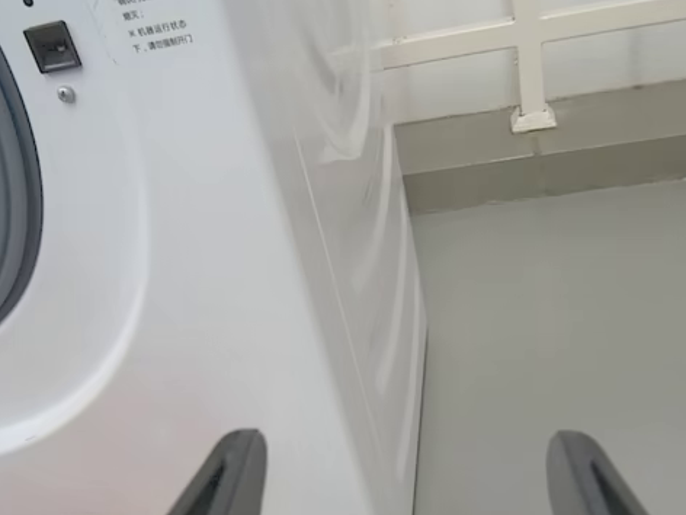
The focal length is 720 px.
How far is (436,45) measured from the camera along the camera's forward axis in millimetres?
1161

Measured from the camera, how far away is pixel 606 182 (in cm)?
112.1

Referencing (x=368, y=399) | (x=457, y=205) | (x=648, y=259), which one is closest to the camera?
(x=368, y=399)

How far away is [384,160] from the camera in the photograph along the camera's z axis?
703mm

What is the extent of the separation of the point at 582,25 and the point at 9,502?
101.6cm

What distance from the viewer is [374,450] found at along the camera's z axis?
0.514 metres

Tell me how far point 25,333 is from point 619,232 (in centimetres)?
79.3

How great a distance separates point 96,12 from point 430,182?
0.857m

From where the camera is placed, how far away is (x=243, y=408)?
454mm

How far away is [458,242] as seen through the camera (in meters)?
1.077

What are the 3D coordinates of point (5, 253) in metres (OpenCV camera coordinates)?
(-0.199, -0.001, 0.435)

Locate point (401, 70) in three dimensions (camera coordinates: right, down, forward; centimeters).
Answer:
(10.2, -31.5, 125.5)

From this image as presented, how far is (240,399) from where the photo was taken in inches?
17.76

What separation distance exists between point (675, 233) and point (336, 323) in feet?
2.248

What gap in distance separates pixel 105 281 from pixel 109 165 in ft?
0.252

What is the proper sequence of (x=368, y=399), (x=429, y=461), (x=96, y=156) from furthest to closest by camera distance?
(x=429, y=461) > (x=368, y=399) > (x=96, y=156)

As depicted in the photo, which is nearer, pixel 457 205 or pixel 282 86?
pixel 282 86

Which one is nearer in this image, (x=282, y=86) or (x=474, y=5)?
(x=282, y=86)

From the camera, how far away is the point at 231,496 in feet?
0.288

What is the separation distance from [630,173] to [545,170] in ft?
0.429

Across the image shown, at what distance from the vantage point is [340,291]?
469mm

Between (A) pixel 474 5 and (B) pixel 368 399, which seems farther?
(A) pixel 474 5

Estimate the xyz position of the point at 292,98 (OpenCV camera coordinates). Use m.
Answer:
(-0.028, -0.090, 0.421)
